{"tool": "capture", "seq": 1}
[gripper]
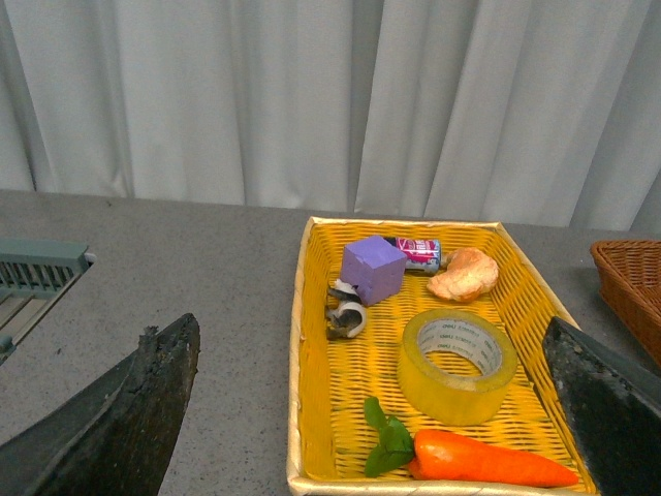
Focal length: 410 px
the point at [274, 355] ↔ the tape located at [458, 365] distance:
0.205 meters
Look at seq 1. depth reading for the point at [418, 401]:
0.396 meters
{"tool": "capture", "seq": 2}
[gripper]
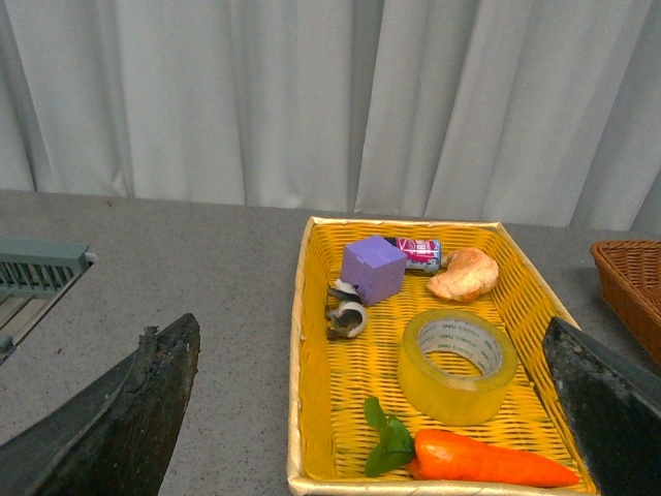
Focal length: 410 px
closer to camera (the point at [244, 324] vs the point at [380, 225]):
the point at [244, 324]
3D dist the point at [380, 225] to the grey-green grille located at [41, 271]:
0.503 meters
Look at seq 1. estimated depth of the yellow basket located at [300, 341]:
0.386 meters
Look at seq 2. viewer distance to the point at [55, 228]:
0.660 meters
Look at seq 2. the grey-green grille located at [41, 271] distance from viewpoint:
0.602 meters
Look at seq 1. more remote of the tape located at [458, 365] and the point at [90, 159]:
the point at [90, 159]
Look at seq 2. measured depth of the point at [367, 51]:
0.616 meters
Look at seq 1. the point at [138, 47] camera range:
0.608 meters
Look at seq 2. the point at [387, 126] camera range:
0.652 meters
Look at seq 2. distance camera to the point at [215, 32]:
0.596 meters
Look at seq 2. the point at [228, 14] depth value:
0.588 meters
